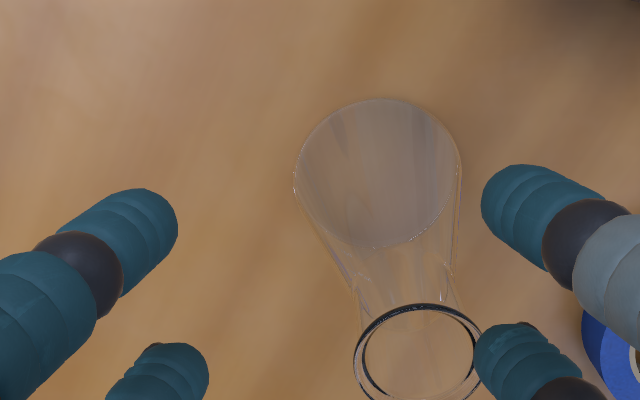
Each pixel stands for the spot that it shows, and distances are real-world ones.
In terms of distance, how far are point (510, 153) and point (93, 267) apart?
24.2 cm

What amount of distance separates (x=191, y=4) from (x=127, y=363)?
20.5 cm

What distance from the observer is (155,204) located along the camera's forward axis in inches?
4.45

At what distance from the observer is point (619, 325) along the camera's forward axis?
84 mm

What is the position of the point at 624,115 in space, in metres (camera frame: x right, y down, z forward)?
(0.146, -0.041, 0.290)

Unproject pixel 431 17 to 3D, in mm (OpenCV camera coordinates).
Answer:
(50, -82, 272)

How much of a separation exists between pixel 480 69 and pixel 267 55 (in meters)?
0.099

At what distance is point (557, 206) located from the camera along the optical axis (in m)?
0.100

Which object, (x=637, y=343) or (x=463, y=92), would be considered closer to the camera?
(x=637, y=343)

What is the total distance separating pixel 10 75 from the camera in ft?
0.926

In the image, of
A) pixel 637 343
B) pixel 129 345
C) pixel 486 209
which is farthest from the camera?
pixel 129 345

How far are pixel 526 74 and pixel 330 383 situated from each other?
0.664 ft

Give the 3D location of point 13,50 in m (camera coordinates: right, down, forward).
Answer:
(-0.141, -0.069, 0.278)

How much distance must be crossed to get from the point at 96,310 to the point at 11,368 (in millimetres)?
18

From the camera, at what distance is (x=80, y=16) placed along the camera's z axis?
272 millimetres

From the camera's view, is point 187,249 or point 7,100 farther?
point 187,249

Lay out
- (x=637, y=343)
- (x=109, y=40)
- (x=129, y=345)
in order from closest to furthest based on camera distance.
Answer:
(x=637, y=343) → (x=109, y=40) → (x=129, y=345)

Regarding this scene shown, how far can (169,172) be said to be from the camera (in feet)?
0.989

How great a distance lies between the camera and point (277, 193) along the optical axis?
0.306 metres

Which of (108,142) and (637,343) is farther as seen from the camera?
(108,142)

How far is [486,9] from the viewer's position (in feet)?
0.887

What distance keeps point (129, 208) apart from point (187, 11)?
0.186 metres

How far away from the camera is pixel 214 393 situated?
0.356 meters
